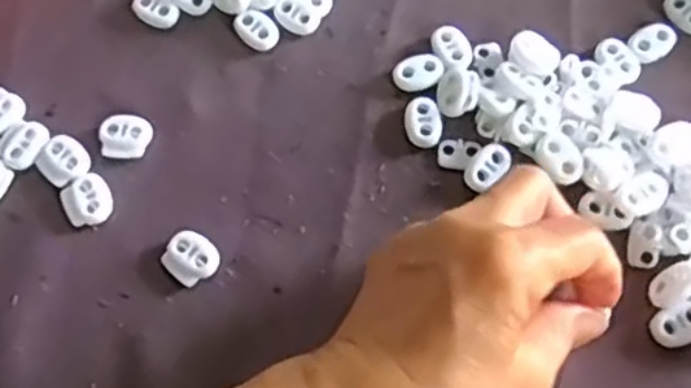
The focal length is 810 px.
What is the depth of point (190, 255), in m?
0.325
